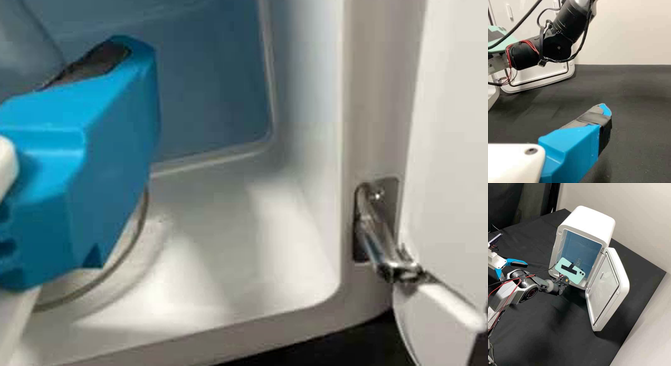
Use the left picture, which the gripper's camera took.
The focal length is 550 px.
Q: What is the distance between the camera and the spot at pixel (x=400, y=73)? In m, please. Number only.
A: 0.123
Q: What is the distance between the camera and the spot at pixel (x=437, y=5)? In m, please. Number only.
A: 0.106
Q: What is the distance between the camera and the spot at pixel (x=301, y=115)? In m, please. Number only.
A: 0.175
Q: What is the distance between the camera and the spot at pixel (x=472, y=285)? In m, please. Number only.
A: 0.132
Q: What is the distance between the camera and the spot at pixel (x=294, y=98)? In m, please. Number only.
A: 0.177
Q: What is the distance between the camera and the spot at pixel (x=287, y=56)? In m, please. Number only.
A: 0.177
